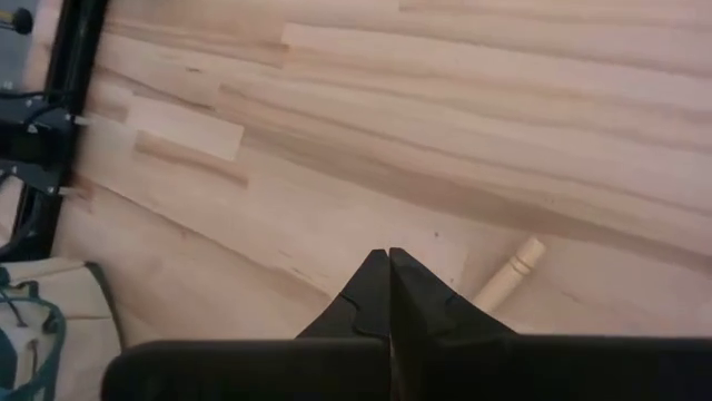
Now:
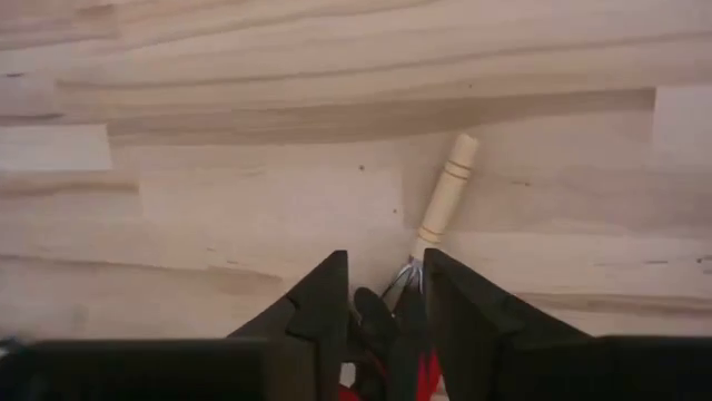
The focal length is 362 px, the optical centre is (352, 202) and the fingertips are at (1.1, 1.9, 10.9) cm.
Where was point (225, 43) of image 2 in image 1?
[358, 99]
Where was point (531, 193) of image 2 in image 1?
[577, 308]
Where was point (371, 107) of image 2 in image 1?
[460, 188]
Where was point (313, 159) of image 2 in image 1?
[396, 212]
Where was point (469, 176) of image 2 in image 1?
[528, 274]
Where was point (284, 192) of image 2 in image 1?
[362, 229]
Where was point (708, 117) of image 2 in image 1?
out of view
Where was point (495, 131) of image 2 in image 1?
[560, 245]
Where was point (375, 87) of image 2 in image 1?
[469, 174]
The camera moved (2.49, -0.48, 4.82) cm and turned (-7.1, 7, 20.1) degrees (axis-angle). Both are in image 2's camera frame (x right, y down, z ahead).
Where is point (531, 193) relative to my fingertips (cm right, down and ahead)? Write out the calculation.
In image 1: (577, 308)
Lens distortion: small
Without the rotation = (577, 308) rotated by (7.1, -7, -20.1) degrees = (531, 187)
Parallax in y = 187 − 193 = -6 px, too small to triangulate
Depth by eye ≈ 24.1 cm
Right of the camera = (x − centre x) × depth / focal length = (531 − 352) × 24.1 / 362 = 11.9 cm
Down from the camera = (y − centre y) × depth / focal length = (193 − 202) × 24.1 / 362 = -0.6 cm
Offset = (right, down, depth) − fingertips = (11.9, -0.6, 24.1) − (1.1, 1.9, 10.9) = (10.8, -2.5, 13.2) cm
Between the fingers? no
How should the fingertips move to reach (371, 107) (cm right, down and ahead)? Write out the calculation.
In image 1: (460, 188)
Lens distortion: small
Without the rotation = (460, 188) rotated by (7.1, -7, -20.1) degrees = (397, 116)
Parallax in x = 397 − 371 = 26 px
Pixels from centre = 397 − 352 = 45 px
Depth = (focal length × move right − pixels from centre × move ahead) / parallax = (362 × 2.49 − 45 × 4.82) / 26 = (901.38 − 216.9) / 26 = 684.48 / 26 = 26.3 cm
Right of the camera = (x − centre x) × depth / focal length = (371 − 352) × 26.3 / 362 = 1.4 cm
Down from the camera = (y − centre y) × depth / focal length = (107 − 202) × 26.3 / 362 = -6.9 cm
Offset = (right, down, depth) − fingertips = (1.4, -6.9, 26.3) − (1.1, 1.9, 10.9) = (0.3, -8.8, 15.4) cm
Between the fingers? no
